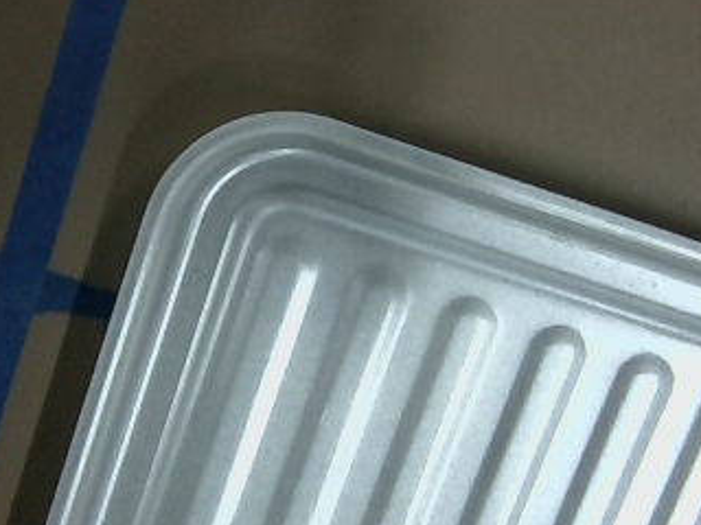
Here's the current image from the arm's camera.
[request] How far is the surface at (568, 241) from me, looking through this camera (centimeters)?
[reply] 20.8
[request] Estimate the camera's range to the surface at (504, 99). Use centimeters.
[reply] 20.4
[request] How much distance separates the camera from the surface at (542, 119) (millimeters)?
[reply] 205
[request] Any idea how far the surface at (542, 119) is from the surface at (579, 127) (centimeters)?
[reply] 0.8
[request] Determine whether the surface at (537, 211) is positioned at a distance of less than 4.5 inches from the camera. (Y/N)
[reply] N
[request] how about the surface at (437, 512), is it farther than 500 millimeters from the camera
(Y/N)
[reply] N
